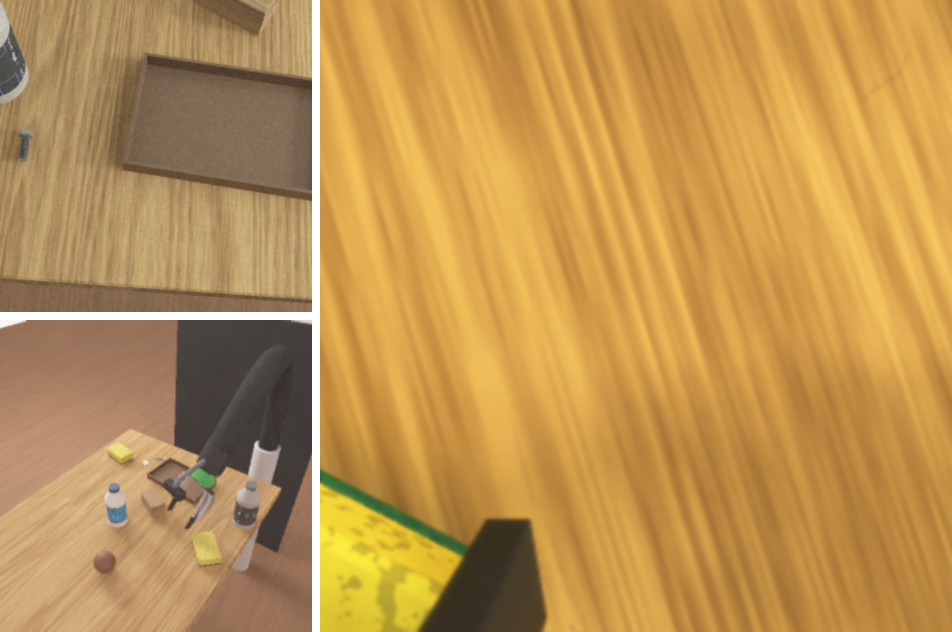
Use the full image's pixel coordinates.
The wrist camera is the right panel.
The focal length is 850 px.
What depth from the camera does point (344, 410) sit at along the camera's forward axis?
0.547 ft

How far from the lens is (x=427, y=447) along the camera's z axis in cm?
16.5

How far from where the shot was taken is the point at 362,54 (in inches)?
6.74

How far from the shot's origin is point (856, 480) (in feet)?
0.511

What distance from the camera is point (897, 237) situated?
0.158m

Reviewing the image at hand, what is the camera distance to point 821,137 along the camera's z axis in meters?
0.161

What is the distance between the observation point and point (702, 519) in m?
0.158

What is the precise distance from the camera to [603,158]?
0.541 ft
